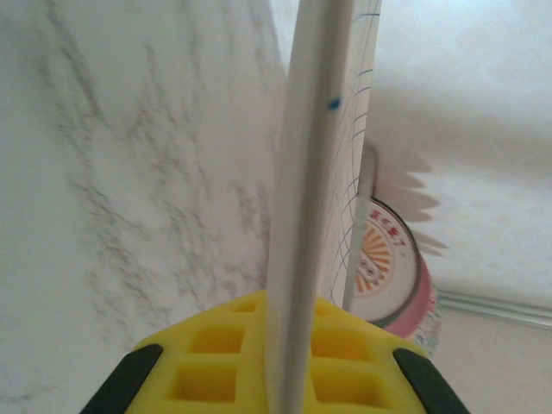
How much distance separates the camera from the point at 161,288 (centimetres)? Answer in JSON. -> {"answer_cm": 22.6}
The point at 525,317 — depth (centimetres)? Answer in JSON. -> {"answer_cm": 72.2}
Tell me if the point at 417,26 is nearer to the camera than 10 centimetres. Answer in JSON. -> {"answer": false}
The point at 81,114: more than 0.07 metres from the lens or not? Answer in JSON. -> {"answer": true}
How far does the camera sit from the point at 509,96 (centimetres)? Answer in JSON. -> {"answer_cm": 34.0}
